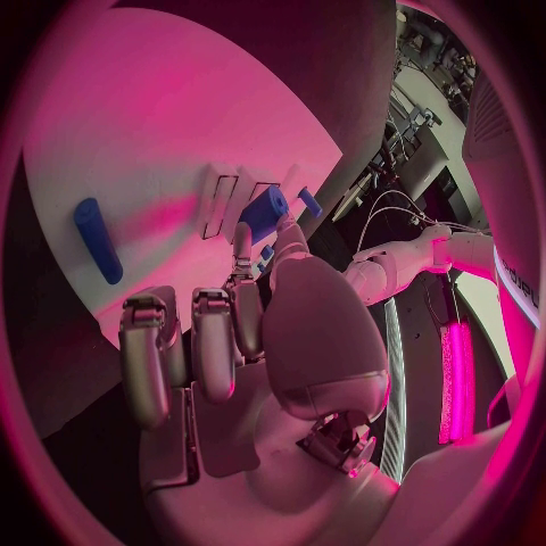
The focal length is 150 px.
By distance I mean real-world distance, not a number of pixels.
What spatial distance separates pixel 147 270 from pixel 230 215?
3.42 inches

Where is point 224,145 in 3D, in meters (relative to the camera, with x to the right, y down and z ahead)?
(-0.031, -0.072, 0.091)

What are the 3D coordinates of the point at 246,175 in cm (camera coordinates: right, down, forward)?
(-1.9, -6.3, 11.5)

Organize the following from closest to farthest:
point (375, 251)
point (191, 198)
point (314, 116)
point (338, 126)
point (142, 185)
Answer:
point (142, 185), point (191, 198), point (314, 116), point (338, 126), point (375, 251)

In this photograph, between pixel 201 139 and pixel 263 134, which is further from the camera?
pixel 263 134

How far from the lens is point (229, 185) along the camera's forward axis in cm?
10.6

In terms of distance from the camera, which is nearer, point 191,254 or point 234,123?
point 234,123

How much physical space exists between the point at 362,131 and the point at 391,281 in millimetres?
283

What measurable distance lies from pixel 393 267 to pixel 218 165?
0.396m

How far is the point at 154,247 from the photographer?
10.4cm

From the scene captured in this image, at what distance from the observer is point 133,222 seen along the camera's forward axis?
0.247 feet

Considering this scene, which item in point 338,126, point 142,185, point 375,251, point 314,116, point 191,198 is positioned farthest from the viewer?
point 375,251

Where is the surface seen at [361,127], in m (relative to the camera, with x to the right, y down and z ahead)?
(0.187, -0.235, 0.224)

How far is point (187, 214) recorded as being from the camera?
0.110m

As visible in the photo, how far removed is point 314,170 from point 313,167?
0.43 inches

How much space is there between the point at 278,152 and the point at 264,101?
0.054 m

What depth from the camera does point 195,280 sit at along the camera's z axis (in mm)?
196

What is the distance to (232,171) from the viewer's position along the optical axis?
0.103m

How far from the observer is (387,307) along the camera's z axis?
2736 mm

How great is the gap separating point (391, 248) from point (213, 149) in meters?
0.418

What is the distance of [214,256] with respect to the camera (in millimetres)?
192

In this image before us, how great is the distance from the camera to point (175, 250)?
12.9cm
